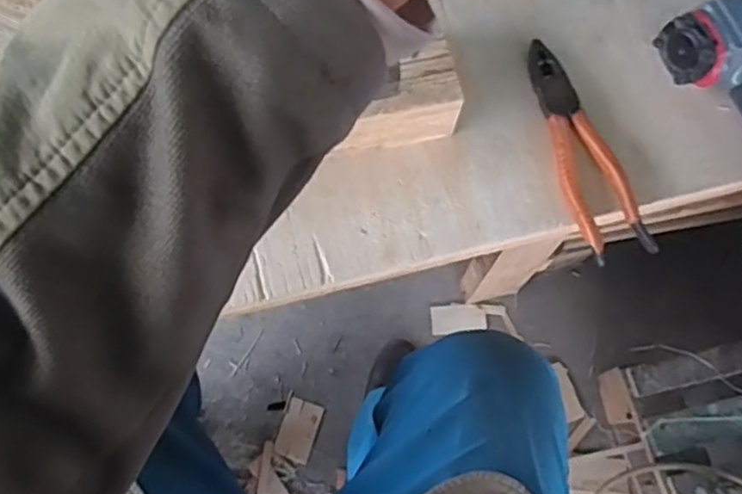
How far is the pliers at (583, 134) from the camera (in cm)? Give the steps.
Edges: (532, 41), (656, 252)
Actual span parallel to the image plane ≈ 20.1 cm
Span in pixels = √((656 − 532)² + (252 − 41)²) = 245 px
Focal length ≈ 670 px
Distance from the camera = focal length × actual span / span in pixels = 670 × 20.1 / 245 = 55.0 cm
